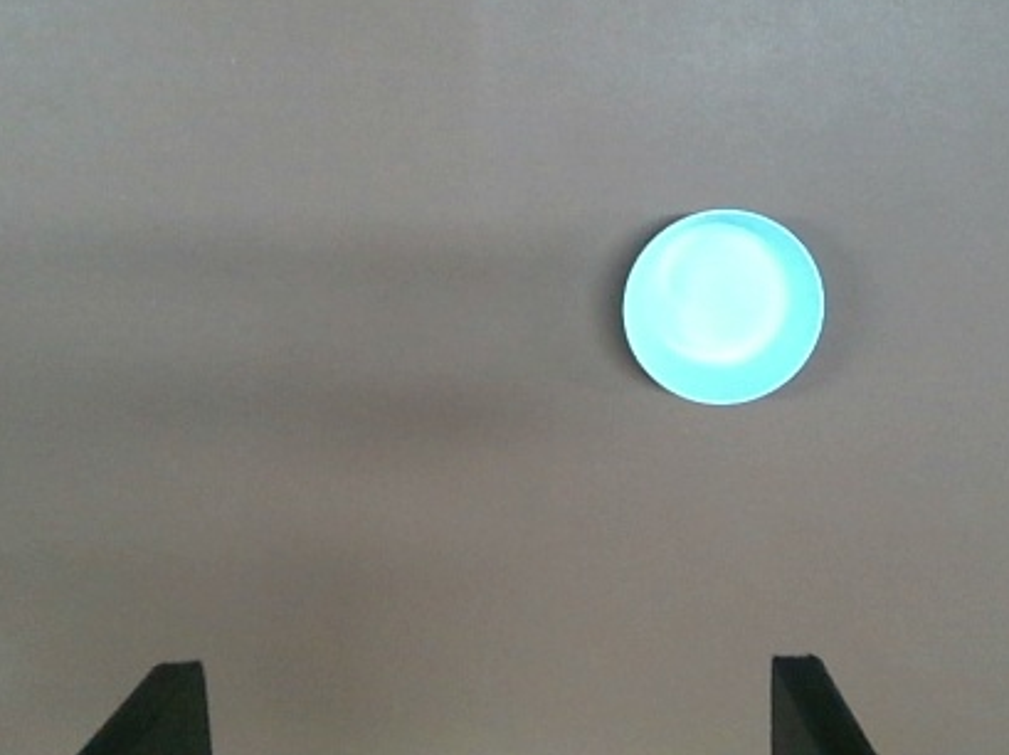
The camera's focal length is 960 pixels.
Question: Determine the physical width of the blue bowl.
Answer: Looks like 12.1 centimetres.

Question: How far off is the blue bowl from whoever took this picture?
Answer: It's about 61.1 centimetres away.

